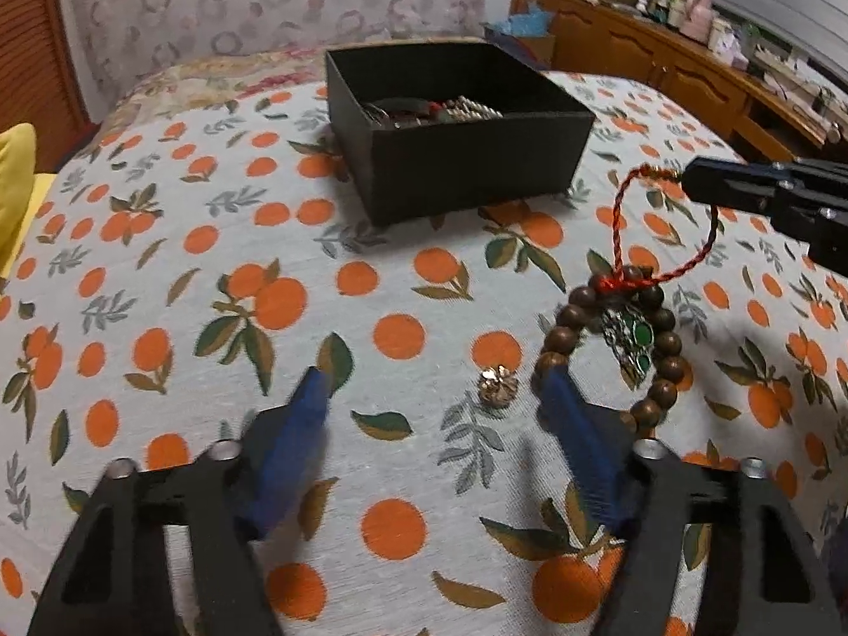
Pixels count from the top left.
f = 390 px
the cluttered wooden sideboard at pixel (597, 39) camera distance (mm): 1440
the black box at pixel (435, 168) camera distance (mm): 181
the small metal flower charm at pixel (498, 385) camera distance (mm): 142
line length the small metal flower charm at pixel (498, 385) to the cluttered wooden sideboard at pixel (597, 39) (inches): 73
